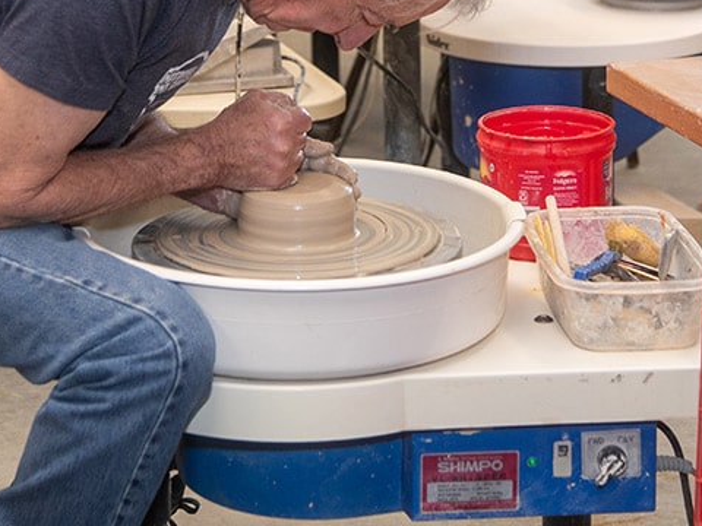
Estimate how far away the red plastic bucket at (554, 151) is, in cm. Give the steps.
Opposite edges: (476, 145), (616, 145)
Real size ~ 15.7 cm
Size in pixels = 616 - 476 = 140 px
Focal length ~ 2830 px
Distance from the camera = focal length * real size / size in pixels = 2830 * 15.7 / 140 = 317.4 cm
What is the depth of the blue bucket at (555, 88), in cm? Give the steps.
Opposite edges: (445, 129), (662, 128)
Real size ~ 32.6 cm
Size in pixels = sqrt((662 - 445)**2 + (129 - 128)**2) = 217 px
Distance from the camera = focal length * real size / size in pixels = 2830 * 32.6 / 217 = 425.2 cm
